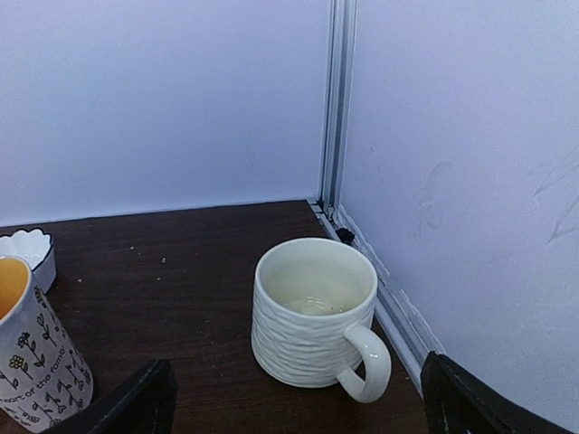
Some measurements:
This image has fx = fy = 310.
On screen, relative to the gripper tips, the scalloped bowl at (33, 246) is higher.
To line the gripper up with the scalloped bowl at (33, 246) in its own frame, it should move 13.9 in left and 2.9 in down.
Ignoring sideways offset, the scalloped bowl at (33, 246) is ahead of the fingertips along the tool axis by 7.9 in.
